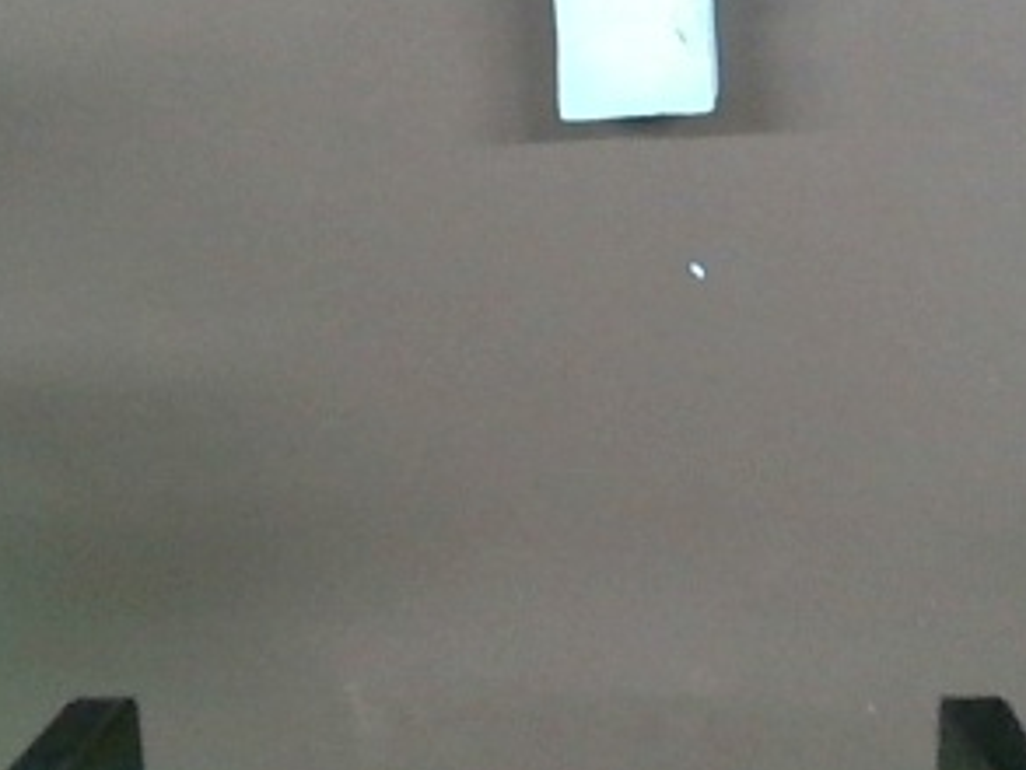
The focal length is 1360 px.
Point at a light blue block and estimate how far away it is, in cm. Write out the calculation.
Location: (639, 43)
Endpoints: (557, 32), (711, 23)
Apparent size = √((711 − 557)² + (32 − 23)²) = 154 px
Real size ≈ 5.5 cm
Distance = focal length × real size / apparent size = 1360 × 5.5 / 154 = 48.6 cm
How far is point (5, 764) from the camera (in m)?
0.660
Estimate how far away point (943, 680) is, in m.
0.616
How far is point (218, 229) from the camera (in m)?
0.581
